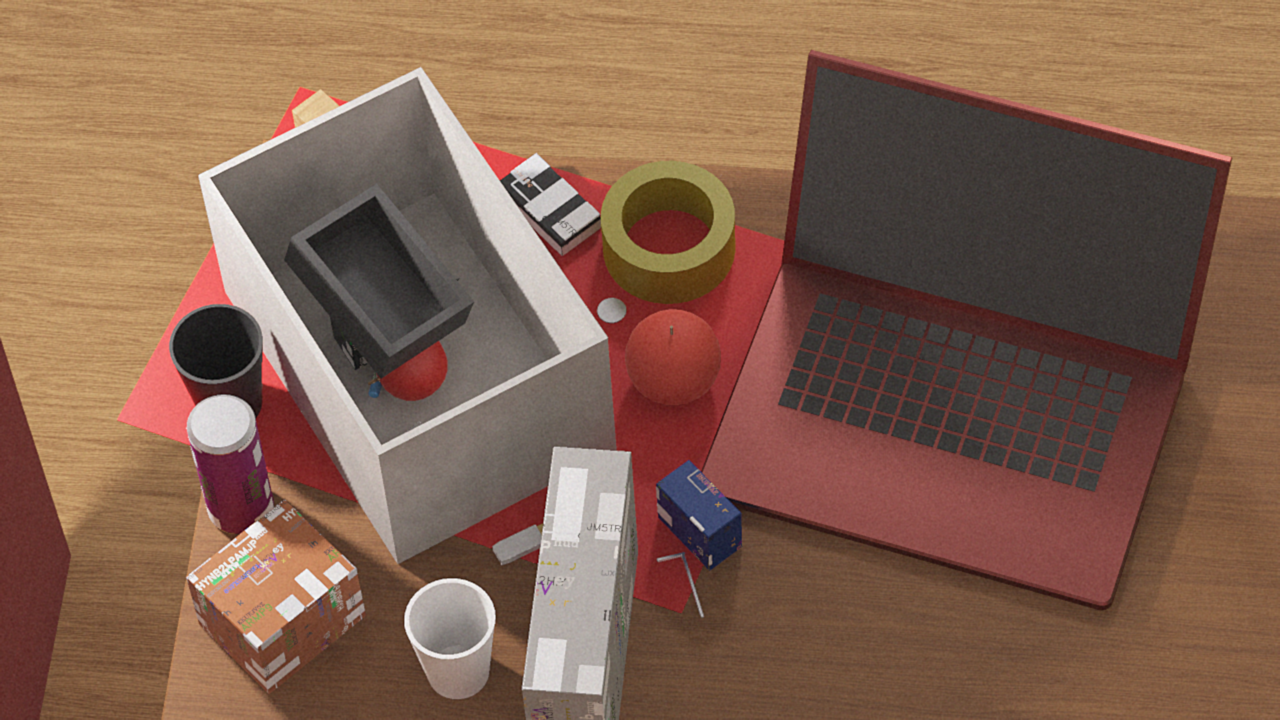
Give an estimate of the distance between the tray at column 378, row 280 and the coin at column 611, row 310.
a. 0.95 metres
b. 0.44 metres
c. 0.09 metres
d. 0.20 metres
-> d. 0.20 metres
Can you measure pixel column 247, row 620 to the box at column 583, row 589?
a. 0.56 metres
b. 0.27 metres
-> b. 0.27 metres
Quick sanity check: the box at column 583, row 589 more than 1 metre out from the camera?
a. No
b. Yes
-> b. Yes
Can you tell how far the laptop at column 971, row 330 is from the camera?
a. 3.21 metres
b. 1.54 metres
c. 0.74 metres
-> a. 3.21 metres
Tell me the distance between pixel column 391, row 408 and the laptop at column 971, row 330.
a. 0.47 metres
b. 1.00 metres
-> a. 0.47 metres
